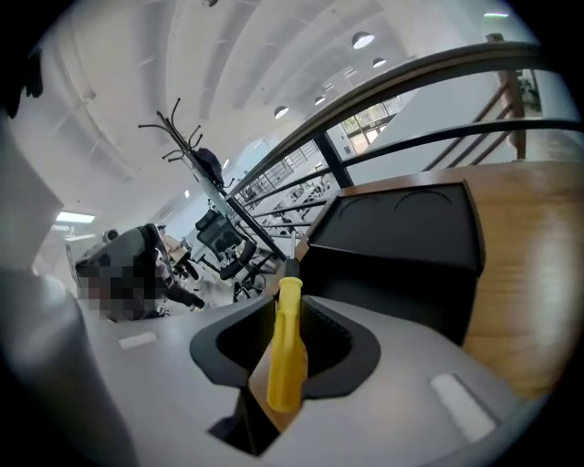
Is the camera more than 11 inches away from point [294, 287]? no
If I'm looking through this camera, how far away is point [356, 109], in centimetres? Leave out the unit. 33
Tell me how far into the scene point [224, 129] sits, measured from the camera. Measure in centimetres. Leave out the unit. 362
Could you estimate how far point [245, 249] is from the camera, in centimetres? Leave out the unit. 145
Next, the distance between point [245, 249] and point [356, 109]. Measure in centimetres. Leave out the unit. 144
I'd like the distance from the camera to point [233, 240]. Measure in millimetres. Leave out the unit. 1711
